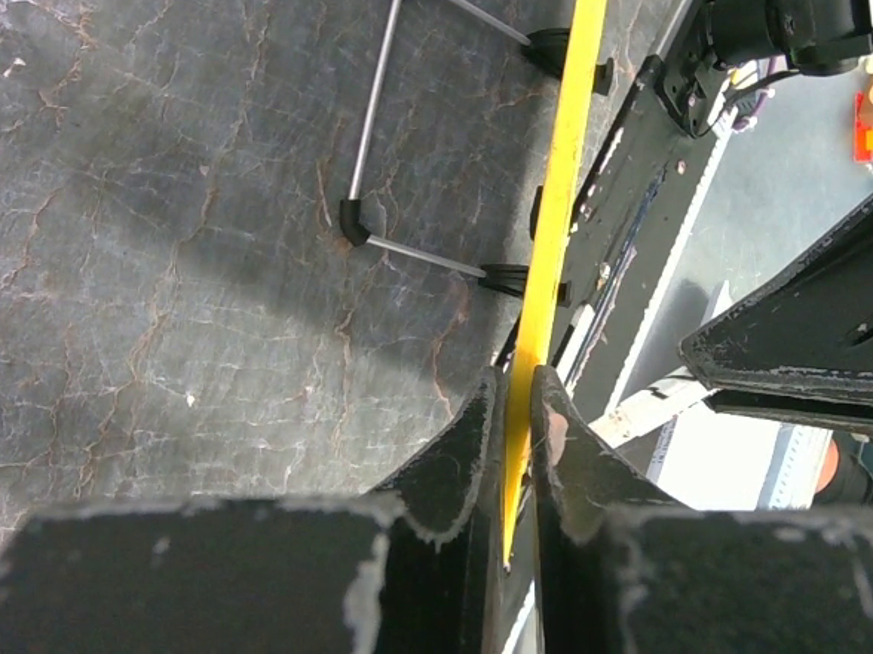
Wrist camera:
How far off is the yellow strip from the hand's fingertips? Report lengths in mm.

37

